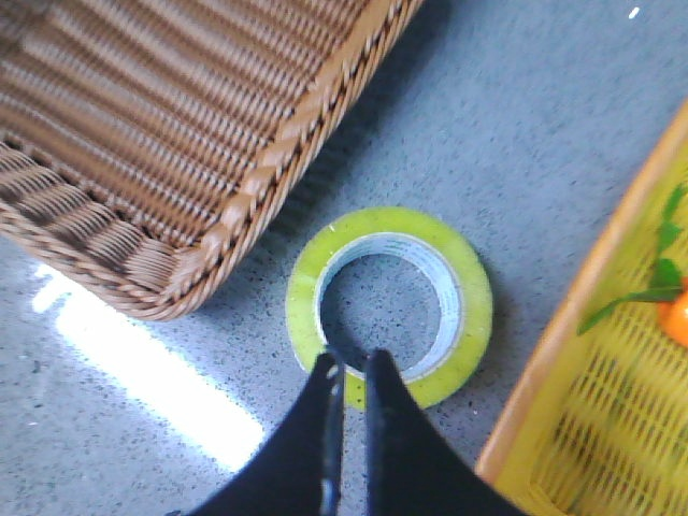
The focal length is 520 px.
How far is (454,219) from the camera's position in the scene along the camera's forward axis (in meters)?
0.342

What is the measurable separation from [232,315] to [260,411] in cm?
6.0

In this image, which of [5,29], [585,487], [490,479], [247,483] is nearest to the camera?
[247,483]

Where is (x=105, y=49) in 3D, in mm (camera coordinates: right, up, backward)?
(-156, 127, -342)

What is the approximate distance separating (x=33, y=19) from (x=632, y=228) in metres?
0.382

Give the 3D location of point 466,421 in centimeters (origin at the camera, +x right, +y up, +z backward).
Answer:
(7.0, -10.5, -31.6)

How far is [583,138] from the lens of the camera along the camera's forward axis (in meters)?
0.354

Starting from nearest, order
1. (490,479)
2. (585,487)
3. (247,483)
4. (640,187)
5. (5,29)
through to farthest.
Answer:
1. (247,483)
2. (490,479)
3. (640,187)
4. (585,487)
5. (5,29)

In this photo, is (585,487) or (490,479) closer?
(490,479)

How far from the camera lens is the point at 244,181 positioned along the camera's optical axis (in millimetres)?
324

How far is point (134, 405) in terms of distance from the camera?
31.2 cm

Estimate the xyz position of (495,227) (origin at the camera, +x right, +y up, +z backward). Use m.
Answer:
(0.095, 0.013, -0.341)

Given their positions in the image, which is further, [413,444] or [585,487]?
[585,487]

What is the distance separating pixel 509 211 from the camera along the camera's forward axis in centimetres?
34.3

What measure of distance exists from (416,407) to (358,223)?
204 millimetres

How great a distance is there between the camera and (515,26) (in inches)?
14.52

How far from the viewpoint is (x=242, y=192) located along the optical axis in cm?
30.7

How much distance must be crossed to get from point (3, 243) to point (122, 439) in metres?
0.141

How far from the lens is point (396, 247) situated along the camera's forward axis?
313 mm

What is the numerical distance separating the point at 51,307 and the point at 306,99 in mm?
201

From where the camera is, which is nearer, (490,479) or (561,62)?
(490,479)

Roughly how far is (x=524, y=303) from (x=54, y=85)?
12.86 inches

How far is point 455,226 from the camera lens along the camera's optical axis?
1.118 feet
